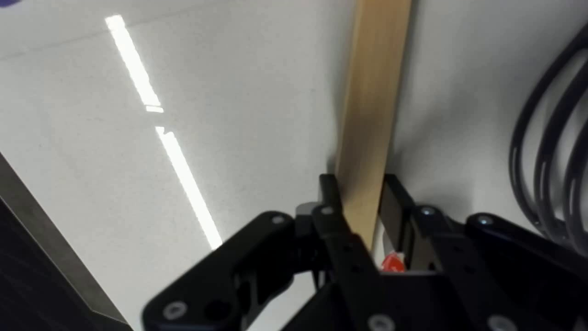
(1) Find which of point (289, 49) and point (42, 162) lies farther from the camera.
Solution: point (42, 162)
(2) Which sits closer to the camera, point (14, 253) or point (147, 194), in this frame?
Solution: point (147, 194)
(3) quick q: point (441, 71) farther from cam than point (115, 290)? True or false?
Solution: false
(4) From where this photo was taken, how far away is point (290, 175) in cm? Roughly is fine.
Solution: 18 cm
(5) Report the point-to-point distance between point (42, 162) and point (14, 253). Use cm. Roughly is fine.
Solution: 164 cm
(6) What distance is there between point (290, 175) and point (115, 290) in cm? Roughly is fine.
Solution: 15 cm
